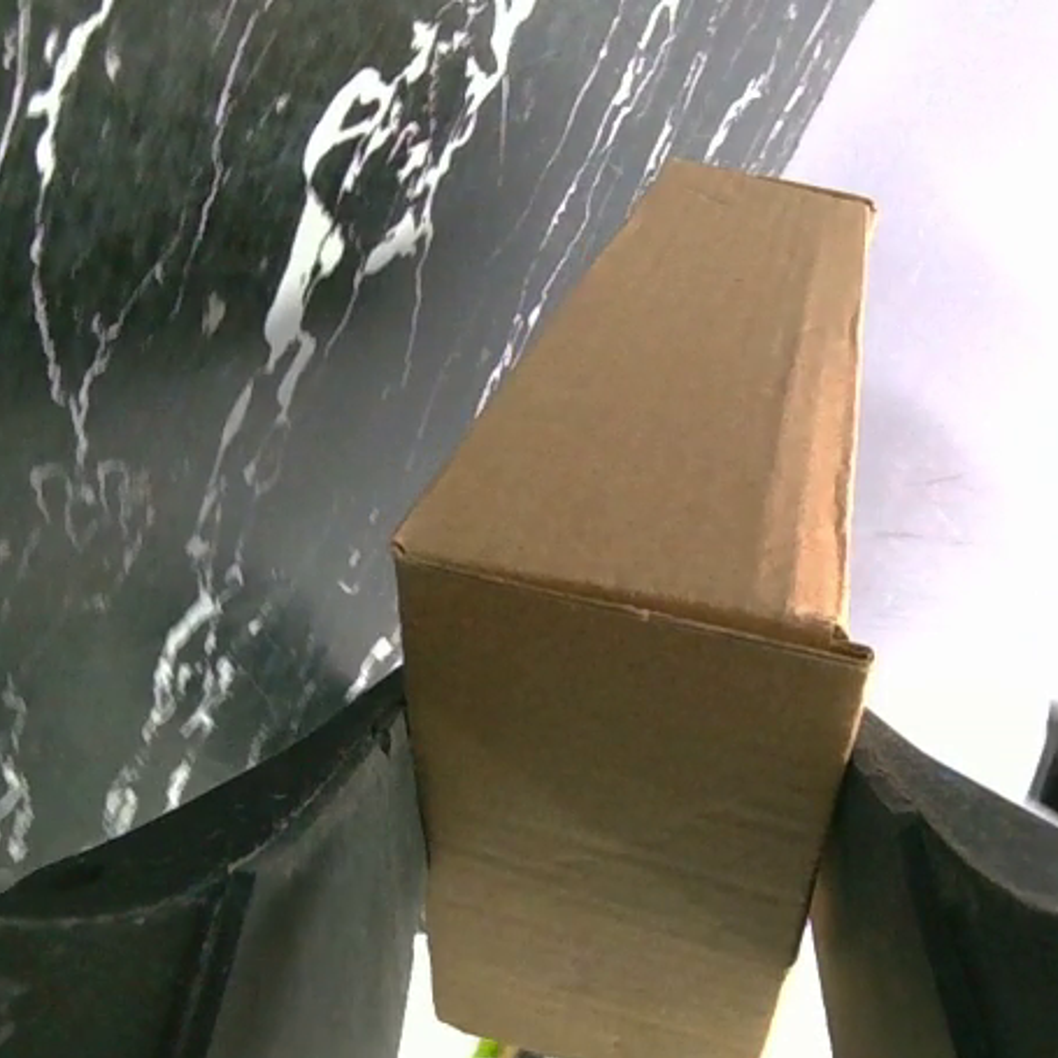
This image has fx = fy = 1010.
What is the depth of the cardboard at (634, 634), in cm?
11.0
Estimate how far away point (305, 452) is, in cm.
20.9
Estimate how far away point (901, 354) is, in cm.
68.6
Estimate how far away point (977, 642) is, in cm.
72.4
